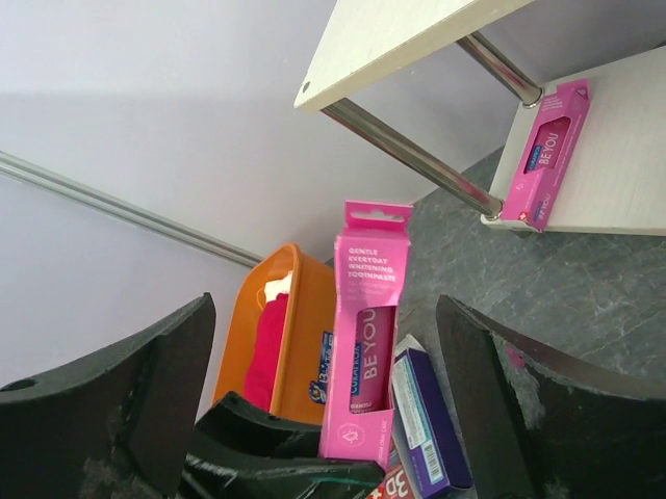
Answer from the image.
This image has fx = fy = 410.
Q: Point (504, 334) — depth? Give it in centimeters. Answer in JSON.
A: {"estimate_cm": 10.4}
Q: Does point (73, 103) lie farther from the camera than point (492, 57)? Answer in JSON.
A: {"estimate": true}
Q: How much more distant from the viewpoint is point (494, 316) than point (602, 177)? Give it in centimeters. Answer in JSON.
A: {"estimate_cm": 12.1}
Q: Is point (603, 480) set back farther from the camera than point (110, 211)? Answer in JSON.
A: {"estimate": false}
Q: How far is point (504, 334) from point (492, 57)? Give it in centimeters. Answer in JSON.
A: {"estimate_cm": 46.9}
